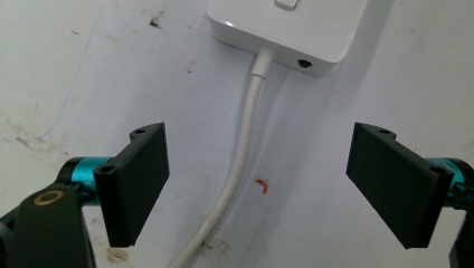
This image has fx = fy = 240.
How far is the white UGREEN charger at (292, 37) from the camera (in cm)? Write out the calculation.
Real size ~ 8.4 cm
Opposite edges: (216, 37), (352, 37)
Size in pixels = 352 - 216 = 136 px
Depth = focal length * real size / size in pixels = 240 * 8.4 / 136 = 14.8 cm
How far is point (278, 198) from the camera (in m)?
0.16
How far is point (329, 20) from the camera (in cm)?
13.7
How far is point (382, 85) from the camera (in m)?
0.16
